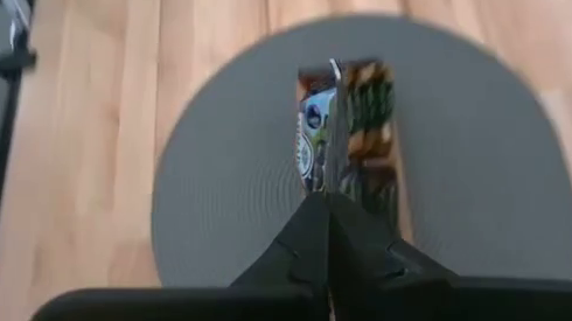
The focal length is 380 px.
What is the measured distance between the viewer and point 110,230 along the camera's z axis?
390 millimetres

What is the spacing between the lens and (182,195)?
379 mm

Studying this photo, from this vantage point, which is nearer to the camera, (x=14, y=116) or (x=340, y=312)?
(x=340, y=312)

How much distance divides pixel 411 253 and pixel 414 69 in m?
0.32

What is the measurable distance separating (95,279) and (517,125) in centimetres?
41.9

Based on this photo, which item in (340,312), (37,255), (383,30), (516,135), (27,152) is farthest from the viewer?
(27,152)

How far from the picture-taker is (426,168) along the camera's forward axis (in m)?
0.33

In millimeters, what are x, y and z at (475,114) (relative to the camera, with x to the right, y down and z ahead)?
(168, -40, 331)

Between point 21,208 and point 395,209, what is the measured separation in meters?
0.41

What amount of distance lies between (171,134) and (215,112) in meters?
0.05

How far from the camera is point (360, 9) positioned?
390 millimetres

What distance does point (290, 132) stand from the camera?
369 millimetres

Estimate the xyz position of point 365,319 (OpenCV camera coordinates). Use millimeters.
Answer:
(14, 28, 68)

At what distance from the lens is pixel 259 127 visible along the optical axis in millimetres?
378

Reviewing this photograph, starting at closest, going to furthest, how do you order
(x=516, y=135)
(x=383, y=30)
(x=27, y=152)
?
(x=516, y=135)
(x=383, y=30)
(x=27, y=152)

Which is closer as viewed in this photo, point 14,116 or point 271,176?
point 271,176

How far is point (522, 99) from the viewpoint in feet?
1.06

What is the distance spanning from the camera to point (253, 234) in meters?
0.35

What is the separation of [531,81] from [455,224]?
14.7 cm

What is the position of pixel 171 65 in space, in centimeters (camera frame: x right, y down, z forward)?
(-13.1, -10.8, 42.9)

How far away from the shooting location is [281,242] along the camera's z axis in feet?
0.24

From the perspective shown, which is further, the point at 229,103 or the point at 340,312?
the point at 229,103

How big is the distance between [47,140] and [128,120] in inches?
4.30
